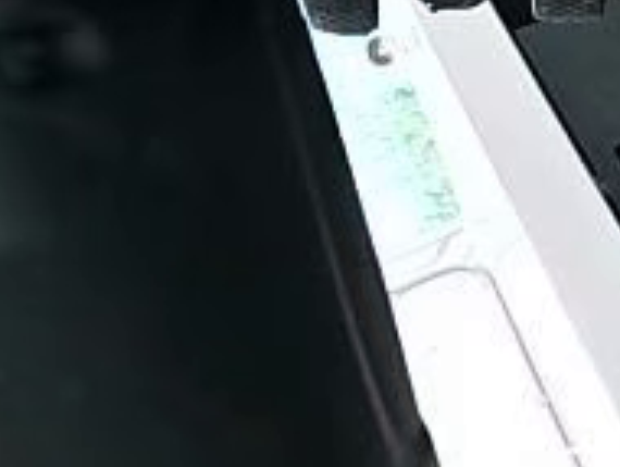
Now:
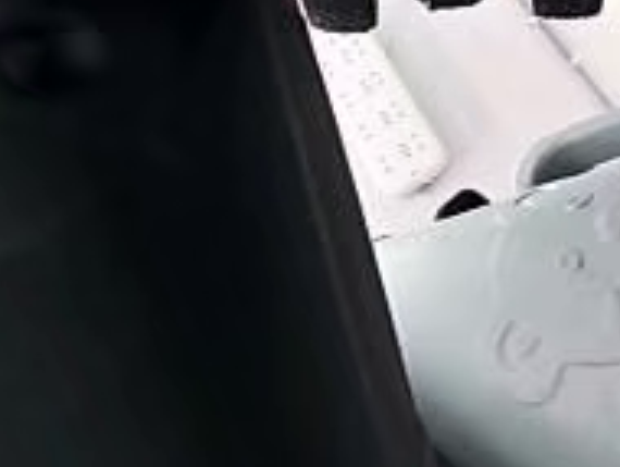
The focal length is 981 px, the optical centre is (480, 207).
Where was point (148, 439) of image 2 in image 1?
on the gripper
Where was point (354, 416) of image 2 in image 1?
on the gripper
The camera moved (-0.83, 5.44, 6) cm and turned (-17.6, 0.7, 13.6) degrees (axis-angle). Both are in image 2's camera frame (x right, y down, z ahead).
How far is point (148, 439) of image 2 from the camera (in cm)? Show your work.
Same point in image 1: it moves with the camera, so can't triangulate
Depth ≈ 5.6 cm
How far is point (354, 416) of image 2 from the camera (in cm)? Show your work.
Same point in image 1: it moves with the camera, so can't triangulate
Depth ≈ 6.5 cm
